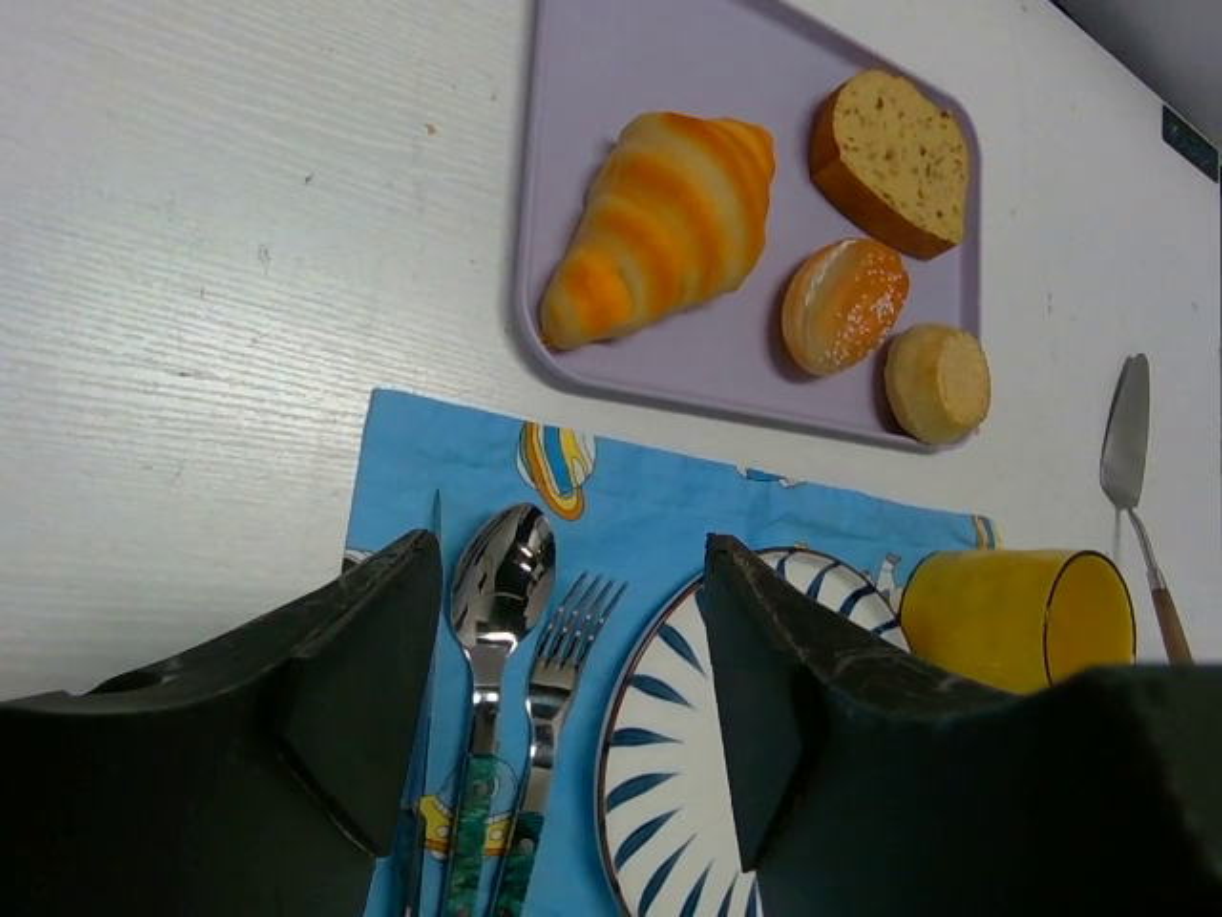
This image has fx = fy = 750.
Question: Do you know how wide the croissant is, in millimetres? Tell me briefly.
Answer: 78 millimetres wide.

Question: What depth would a depth sensor at the camera report for the yellow mug, in millimetres? Tell me briefly.
Answer: The depth is 367 millimetres.

Question: How far is the croissant seen at column 669, row 239 away from the yellow mug seen at column 1007, row 619, in millimetres? Tell me briefly.
Answer: approx 249 millimetres

